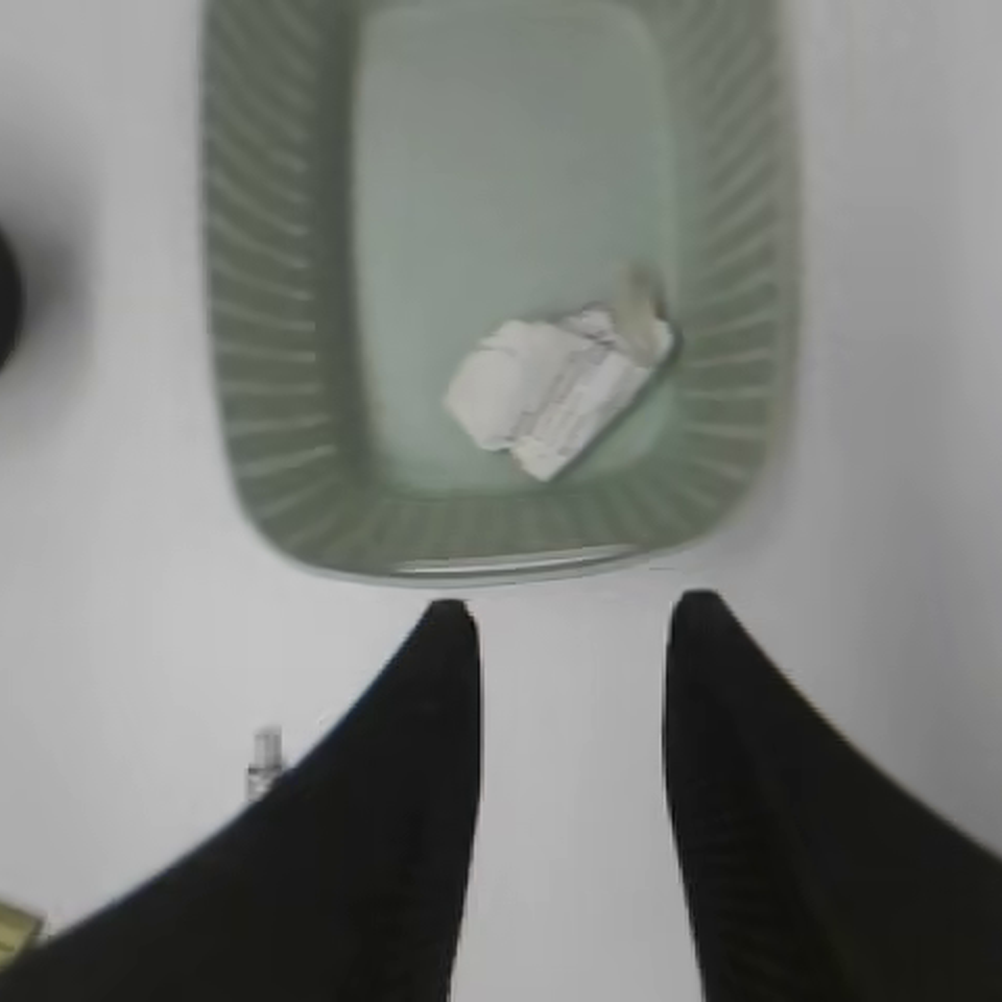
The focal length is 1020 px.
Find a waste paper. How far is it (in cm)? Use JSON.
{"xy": [554, 385], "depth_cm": 34.0}
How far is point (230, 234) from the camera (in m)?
0.274
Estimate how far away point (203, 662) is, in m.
0.349
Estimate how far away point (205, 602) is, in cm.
34.8
